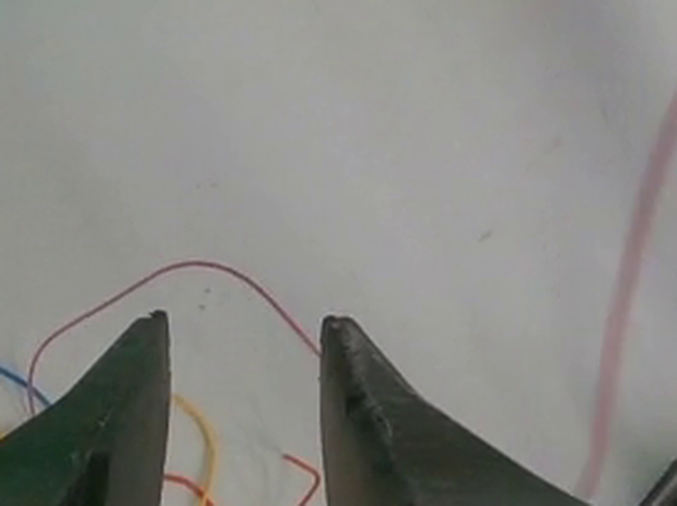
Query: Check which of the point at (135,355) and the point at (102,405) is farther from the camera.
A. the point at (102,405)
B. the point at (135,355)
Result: B.
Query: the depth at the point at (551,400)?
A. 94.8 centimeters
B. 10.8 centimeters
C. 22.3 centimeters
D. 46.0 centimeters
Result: D.
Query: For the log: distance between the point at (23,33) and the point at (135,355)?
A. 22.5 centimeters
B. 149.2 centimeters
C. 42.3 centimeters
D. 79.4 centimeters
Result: A.
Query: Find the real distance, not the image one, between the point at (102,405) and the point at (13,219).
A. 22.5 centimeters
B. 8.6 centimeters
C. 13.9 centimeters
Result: A.
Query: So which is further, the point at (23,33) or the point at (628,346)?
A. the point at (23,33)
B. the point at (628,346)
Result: B.
